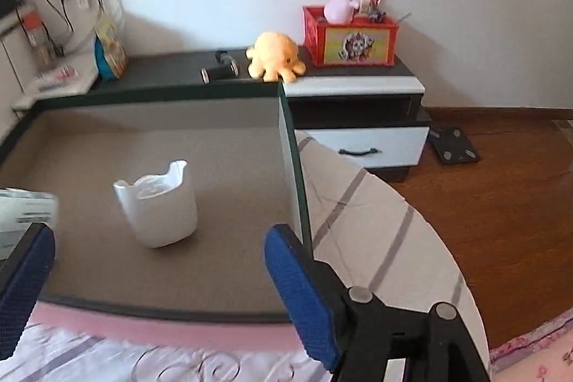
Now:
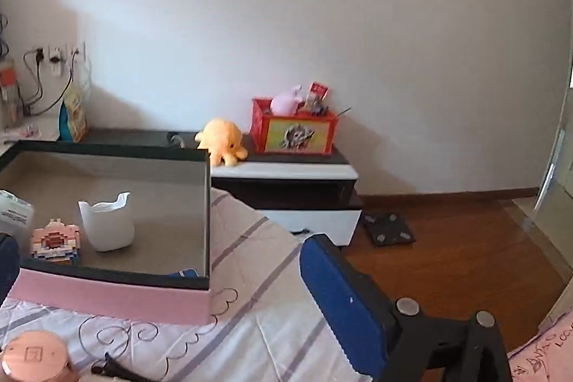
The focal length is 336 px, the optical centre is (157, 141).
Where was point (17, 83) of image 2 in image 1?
[44, 25]
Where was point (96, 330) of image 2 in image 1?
[156, 371]
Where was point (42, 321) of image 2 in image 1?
[84, 360]
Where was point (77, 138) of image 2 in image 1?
[118, 72]
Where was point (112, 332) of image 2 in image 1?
[177, 372]
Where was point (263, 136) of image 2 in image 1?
[320, 47]
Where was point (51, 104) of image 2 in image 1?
[84, 40]
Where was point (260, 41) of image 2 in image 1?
out of view
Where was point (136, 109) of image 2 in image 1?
[177, 31]
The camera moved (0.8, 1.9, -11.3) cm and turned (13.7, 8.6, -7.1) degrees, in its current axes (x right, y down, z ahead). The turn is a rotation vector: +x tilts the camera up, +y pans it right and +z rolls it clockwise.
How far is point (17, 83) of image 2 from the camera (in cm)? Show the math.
In image 1: (44, 25)
Lens distortion: too large to triangulate
Estimated depth ≈ 144.1 cm
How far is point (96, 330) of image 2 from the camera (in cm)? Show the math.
In image 1: (156, 371)
Lens distortion: too large to triangulate
Estimated depth ≈ 24.7 cm
